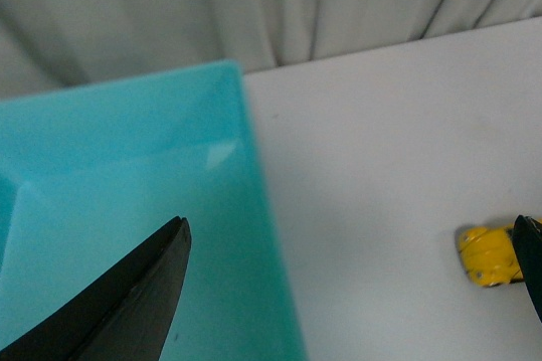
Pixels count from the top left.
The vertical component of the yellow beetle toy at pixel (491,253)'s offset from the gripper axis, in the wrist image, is 17.8 centimetres down.
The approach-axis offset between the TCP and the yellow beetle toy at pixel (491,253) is 15.7 centimetres.
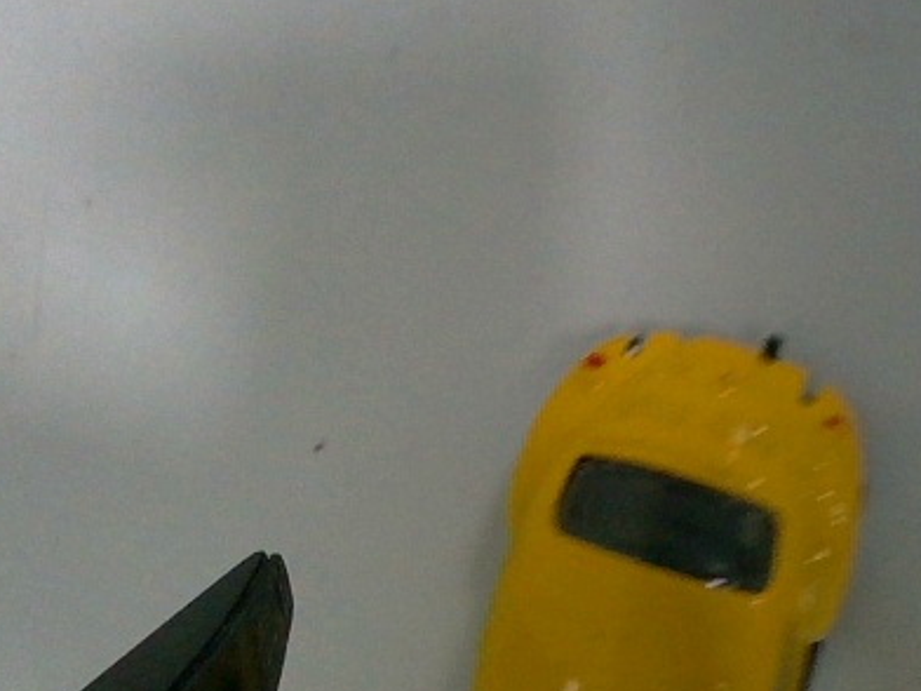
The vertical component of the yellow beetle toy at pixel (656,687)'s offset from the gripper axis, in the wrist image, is 1.2 centimetres down.
